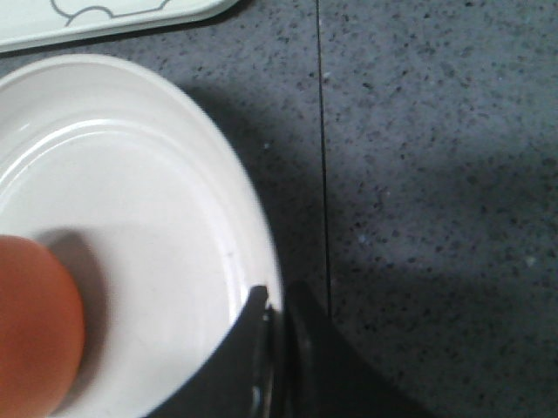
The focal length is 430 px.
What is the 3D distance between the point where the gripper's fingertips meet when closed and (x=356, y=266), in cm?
3.7

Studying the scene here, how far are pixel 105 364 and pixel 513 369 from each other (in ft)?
0.41

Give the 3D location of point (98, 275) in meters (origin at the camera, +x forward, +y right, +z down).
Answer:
(0.152, -0.065, 0.027)

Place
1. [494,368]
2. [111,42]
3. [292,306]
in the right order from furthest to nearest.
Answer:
[111,42]
[494,368]
[292,306]

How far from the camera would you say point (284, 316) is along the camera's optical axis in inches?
4.02

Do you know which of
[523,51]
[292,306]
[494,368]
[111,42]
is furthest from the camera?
[111,42]

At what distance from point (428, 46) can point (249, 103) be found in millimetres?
71

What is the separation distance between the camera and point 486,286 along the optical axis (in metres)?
0.13

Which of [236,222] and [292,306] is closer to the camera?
[292,306]

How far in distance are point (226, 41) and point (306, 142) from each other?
6.3 cm

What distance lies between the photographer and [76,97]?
15.3 cm

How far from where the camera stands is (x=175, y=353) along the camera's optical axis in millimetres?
136

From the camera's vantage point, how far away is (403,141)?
0.493 feet

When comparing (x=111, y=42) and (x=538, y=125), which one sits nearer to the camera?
(x=538, y=125)

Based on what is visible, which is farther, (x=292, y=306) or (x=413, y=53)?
(x=413, y=53)

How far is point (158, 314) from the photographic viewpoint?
14.0cm

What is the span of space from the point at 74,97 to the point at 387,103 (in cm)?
11.2

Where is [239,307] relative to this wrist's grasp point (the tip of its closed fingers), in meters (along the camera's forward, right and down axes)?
(0.013, -0.014, 0.001)

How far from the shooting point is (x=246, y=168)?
16.6cm

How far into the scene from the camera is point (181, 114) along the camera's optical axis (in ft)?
0.45

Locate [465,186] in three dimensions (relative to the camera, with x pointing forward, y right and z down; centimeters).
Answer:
(14.0, 6.0, -0.4)

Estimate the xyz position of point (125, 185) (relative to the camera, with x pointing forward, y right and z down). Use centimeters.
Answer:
(15.4, -5.6, -0.5)

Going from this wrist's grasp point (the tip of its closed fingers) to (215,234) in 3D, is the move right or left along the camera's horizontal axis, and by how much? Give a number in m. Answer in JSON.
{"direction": "left", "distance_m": 0.022}

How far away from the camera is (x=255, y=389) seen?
0.07 m

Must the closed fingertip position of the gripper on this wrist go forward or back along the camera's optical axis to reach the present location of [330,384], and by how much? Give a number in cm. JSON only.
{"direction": "back", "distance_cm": 4.8}

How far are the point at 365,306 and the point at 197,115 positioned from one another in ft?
0.27
